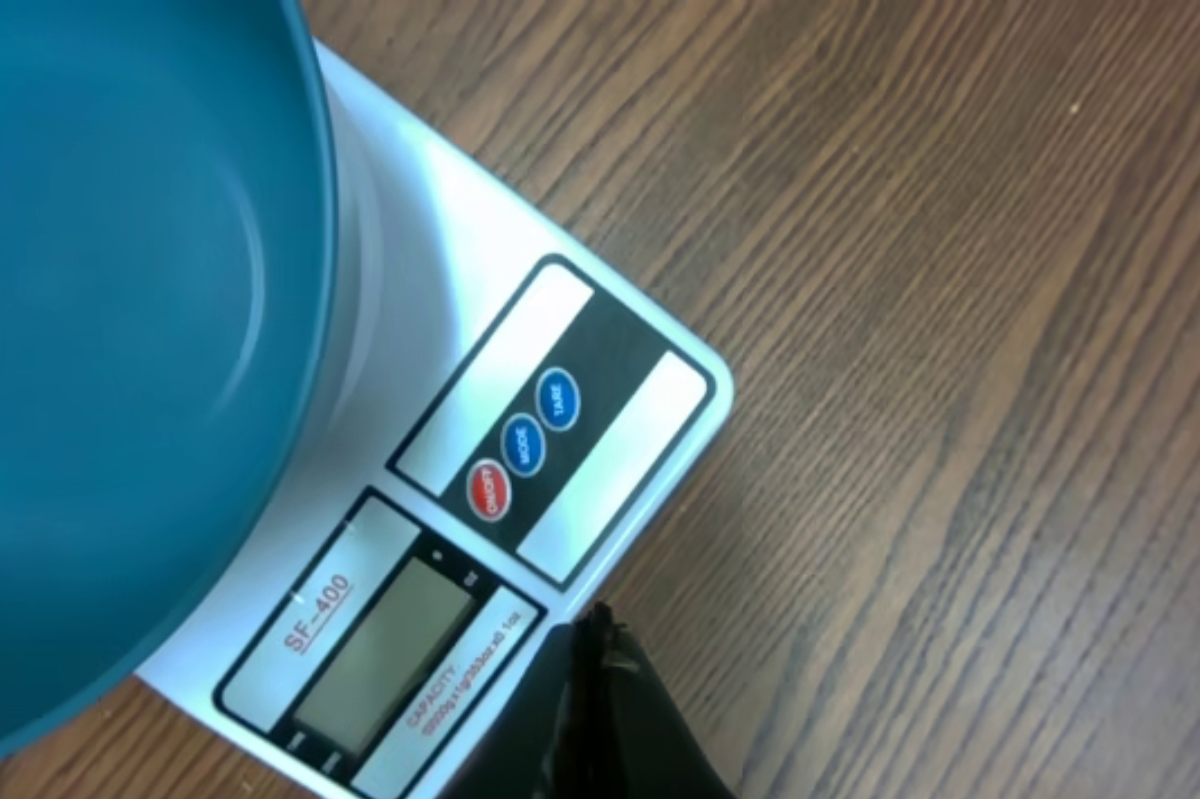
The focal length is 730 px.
If this photo were printed and then turned round through a full circle, which side would the display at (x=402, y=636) be on, right or left?
left

If the camera had to face away from the display, which way would it rotate, right or left?
right

